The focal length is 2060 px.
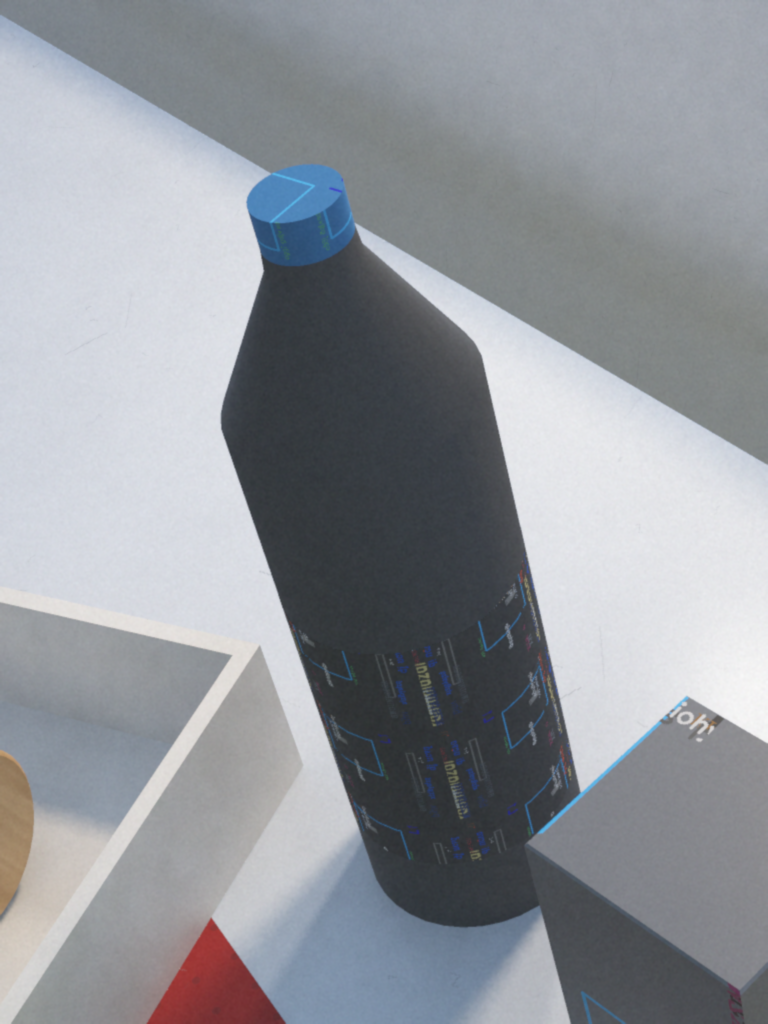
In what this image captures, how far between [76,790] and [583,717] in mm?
218

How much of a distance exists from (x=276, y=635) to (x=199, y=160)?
415mm

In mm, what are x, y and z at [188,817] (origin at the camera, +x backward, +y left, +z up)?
(-792, 75, -117)

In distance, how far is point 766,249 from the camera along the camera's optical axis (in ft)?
3.27

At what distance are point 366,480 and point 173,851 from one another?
218mm

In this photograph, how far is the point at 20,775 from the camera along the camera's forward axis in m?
0.83

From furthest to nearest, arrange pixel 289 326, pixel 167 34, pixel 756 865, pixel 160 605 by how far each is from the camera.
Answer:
pixel 167 34 > pixel 160 605 > pixel 289 326 > pixel 756 865

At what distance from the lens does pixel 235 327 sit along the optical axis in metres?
1.11

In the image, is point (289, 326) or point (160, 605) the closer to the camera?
point (289, 326)

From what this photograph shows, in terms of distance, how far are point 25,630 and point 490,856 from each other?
0.775ft

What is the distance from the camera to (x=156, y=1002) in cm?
79.3

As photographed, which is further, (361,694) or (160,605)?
(160,605)

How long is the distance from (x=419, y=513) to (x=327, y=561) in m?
0.04

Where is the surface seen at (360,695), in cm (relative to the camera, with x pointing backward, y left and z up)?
(-70.7, 0.8, -6.3)

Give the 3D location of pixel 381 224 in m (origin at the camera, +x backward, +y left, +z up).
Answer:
(-1.327, 0.002, 0.185)

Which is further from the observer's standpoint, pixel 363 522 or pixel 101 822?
pixel 101 822

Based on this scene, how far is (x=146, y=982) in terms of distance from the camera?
2.572 ft

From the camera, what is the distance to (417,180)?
1252mm

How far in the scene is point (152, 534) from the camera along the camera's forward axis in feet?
3.27

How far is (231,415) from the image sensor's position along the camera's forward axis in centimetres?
65.9

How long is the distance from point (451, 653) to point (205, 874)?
178mm

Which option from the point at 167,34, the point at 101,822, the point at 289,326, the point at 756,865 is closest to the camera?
the point at 756,865

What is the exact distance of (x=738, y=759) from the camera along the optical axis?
0.58 metres
